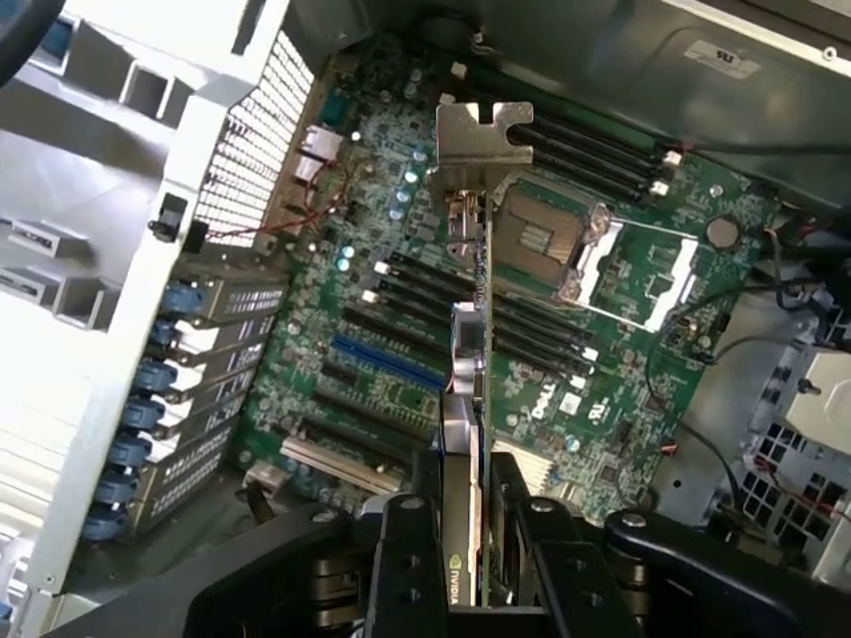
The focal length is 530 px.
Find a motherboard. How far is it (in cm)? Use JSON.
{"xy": [604, 249], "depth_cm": 33.7}
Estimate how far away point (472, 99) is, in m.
0.34
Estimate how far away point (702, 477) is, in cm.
37.4
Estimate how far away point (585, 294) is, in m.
0.34
